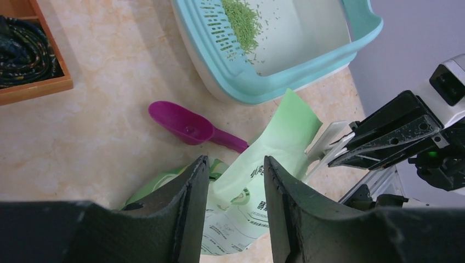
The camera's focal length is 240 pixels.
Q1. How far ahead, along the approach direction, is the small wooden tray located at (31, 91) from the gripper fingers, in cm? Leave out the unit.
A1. 15.8

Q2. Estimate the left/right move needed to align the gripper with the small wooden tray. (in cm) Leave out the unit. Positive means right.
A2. -27.2

